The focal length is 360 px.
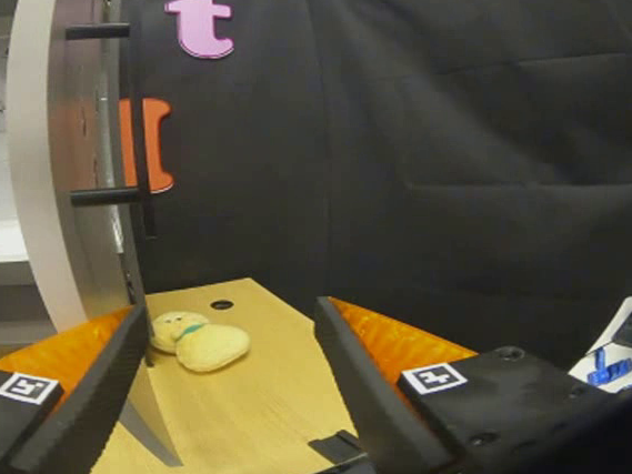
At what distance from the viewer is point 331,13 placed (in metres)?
1.101

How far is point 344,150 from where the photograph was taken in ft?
3.991

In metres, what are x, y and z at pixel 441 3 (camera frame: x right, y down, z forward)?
(0.449, -0.776, 0.858)

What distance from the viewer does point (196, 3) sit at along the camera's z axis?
0.856 m

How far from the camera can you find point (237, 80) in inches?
39.04

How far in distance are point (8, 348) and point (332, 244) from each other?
41.34 inches

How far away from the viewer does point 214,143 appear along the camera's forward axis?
99.2 centimetres

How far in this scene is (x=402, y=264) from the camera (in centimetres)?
115.0

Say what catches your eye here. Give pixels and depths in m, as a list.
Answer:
- wooden bench (250, 426): 0.497 m

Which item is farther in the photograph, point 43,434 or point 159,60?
point 159,60

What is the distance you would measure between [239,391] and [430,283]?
717 millimetres

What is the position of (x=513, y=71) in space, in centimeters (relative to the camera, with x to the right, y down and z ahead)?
(58.2, -47.2, 80.0)

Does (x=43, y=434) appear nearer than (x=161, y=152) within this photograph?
Yes

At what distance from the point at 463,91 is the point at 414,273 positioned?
0.636 m

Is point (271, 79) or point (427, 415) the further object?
point (271, 79)

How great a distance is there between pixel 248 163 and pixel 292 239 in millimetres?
326

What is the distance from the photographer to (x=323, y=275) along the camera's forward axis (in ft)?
4.353

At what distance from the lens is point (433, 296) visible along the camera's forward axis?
1.102 m
